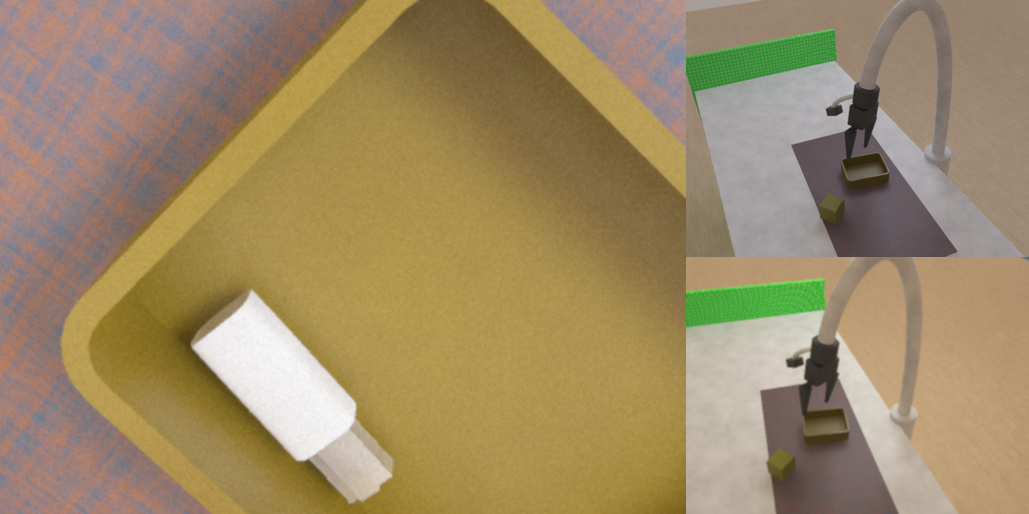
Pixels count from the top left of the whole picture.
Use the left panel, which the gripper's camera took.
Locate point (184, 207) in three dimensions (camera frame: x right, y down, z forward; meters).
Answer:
(-0.028, -0.009, 0.180)

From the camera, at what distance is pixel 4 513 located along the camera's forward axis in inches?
9.88

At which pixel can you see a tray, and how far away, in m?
(515, 353), 0.223 m

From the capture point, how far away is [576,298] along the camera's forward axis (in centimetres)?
21.8

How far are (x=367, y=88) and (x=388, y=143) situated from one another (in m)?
0.01

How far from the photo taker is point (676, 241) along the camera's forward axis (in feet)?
0.70

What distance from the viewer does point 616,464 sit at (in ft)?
0.76

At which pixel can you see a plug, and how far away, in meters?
(293, 396), 0.217 meters

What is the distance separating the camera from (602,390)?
22.5 centimetres

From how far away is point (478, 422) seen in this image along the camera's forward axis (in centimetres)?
22.9

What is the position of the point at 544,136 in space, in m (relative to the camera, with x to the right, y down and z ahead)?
(0.039, -0.023, 0.208)

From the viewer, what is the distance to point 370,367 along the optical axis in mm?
227

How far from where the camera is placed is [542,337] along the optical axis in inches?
8.73
